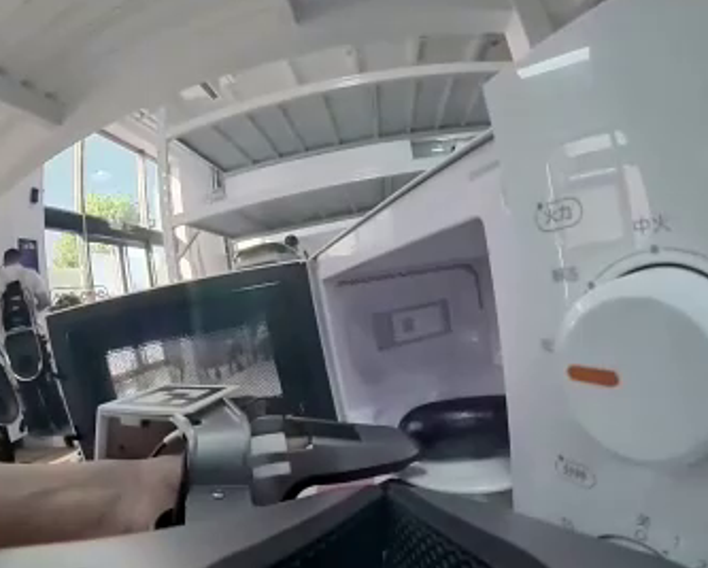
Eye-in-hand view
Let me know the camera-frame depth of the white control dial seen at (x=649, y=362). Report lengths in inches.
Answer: 1.6 in
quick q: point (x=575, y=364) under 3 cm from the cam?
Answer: no
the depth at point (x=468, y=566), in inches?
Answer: 2.1 in
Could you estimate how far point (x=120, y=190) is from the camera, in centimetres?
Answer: 464.9 cm
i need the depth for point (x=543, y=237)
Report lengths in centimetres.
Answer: 7.7 cm
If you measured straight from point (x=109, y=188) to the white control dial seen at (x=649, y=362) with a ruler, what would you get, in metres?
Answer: 6.049 m
